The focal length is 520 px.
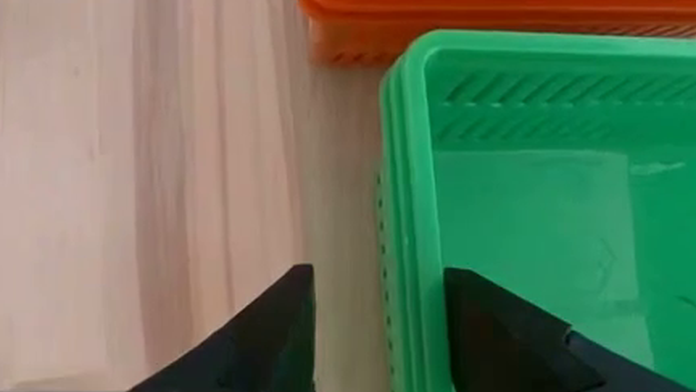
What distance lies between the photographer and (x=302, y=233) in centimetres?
31.7

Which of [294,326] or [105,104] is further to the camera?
[105,104]

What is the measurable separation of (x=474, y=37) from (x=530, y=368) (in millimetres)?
88

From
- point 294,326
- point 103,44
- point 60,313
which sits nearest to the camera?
point 294,326

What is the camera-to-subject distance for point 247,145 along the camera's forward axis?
12.43 inches

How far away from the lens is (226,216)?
0.307 metres

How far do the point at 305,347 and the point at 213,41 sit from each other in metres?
0.272

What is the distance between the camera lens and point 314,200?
321 mm

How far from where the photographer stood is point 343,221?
0.324m

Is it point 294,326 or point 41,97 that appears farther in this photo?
point 41,97

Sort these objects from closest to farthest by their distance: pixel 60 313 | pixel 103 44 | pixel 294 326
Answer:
pixel 294 326
pixel 60 313
pixel 103 44

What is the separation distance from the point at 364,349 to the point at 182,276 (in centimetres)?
11.6

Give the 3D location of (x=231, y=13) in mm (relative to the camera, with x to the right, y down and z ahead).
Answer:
(-73, -113, 324)

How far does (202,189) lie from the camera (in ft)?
1.004

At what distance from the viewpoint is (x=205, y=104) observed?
31.3 cm

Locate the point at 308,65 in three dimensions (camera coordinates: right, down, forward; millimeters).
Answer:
(-25, -83, 331)

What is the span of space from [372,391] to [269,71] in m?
0.204

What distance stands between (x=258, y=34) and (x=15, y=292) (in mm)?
202

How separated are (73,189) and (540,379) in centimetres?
28.6

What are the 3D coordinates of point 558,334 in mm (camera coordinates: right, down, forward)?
(30, 20, 75)

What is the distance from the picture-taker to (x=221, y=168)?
0.310 m

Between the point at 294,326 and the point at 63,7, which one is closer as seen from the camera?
the point at 294,326

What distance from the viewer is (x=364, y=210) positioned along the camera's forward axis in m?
0.328
